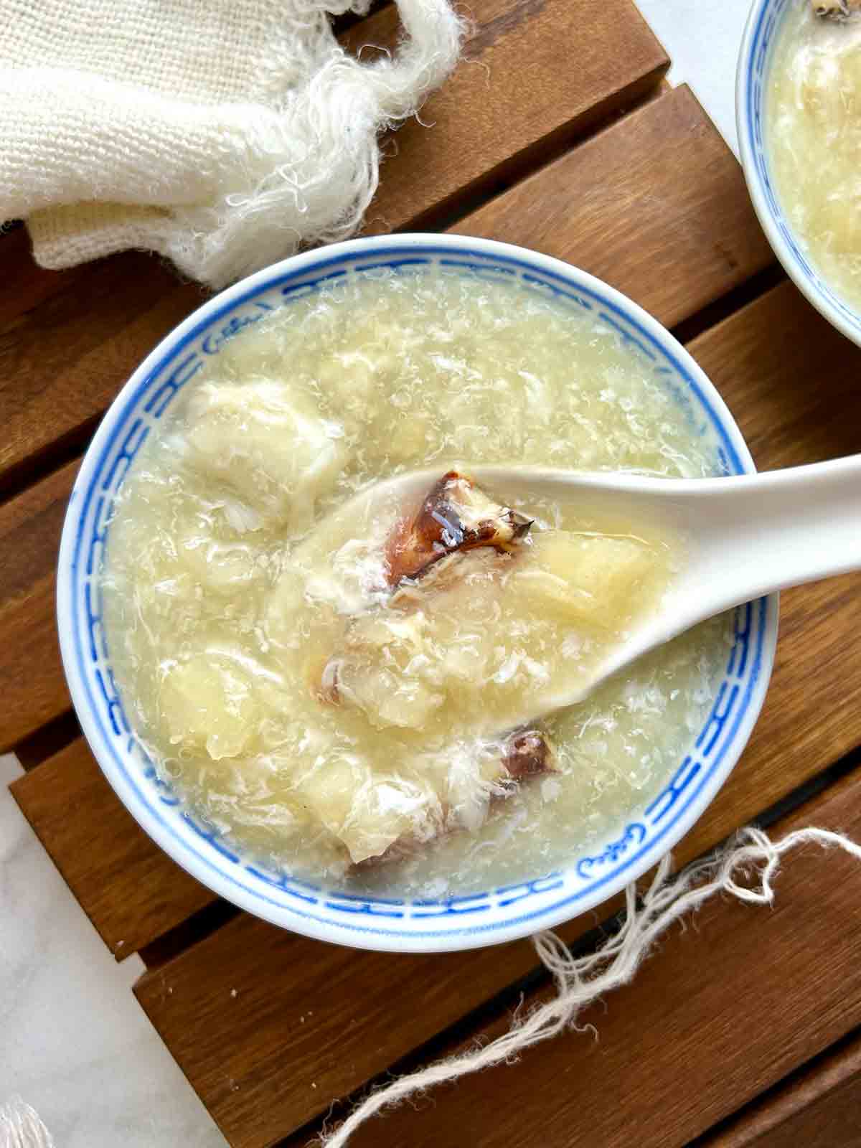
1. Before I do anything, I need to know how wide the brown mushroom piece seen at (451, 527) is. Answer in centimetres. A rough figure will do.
1 centimetre
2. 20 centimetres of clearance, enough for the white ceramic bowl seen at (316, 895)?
Yes
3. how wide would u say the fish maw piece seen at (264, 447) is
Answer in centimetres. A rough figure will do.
2 centimetres
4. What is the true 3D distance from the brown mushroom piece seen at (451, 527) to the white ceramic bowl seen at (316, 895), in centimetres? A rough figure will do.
6 centimetres
